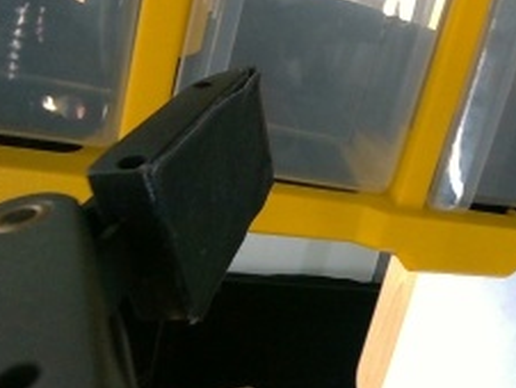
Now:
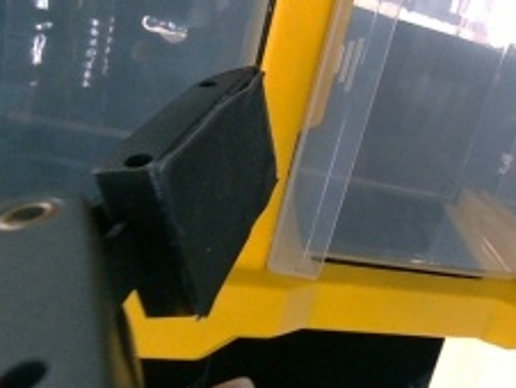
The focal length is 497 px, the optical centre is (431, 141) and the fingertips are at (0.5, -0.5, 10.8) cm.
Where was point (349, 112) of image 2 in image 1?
[218, 34]
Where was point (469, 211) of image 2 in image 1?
[359, 148]
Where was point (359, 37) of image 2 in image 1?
out of view
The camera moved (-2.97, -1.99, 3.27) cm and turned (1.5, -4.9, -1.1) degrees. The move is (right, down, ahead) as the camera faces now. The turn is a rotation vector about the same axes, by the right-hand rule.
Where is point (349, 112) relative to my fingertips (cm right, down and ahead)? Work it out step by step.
Match in image 1: (218, 34)
Lens distortion: small
Without the rotation = (218, 34) rotated by (-1.5, 4.9, 1.1) degrees = (269, 47)
Disparity in x = 269 - 349 = -80 px
Pixels from centre = 269 - 431 = -162 px
Depth = (focal length · move right - pixels from centre · move ahead) / disparity = (497 · (-2.97) - (-162) · 3.27) / (-80) = (-1476.09 - (-529.74)) / (-80) = -946.35 / (-80) = 11.8 cm
Right of the camera = (x - centre x) · depth / focal length = (349 - 431) · 11.8 / 497 = -1.9 cm
Down from the camera = (y - centre y) · depth / focal length = (112 - 141) · 11.8 / 497 = -0.7 cm
From the fingertips = (right, down, depth) - fingertips = (-1.9, -0.7, 11.8) - (0.5, -0.5, 10.8) = (-2.4, -0.2, 1.0) cm
Is that point where the fingertips would close? maybe
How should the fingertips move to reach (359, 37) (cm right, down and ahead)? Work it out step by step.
Match in image 1: out of view, so can't triangulate
Estimated depth ≈ 12.0 cm
Right of the camera = (x - centre x) · depth / focal length = (359 - 431) · 12.0 / 497 = -1.7 cm
Down from the camera = (y - centre y) · depth / focal length = (37 - 141) · 12.0 / 497 = -2.5 cm
From the fingertips = (right, down, depth) - fingertips = (-1.7, -2.5, 12.0) - (0.5, -0.5, 10.8) = (-2.2, -2.0, 1.2) cm
Is that point where the fingertips would close? no
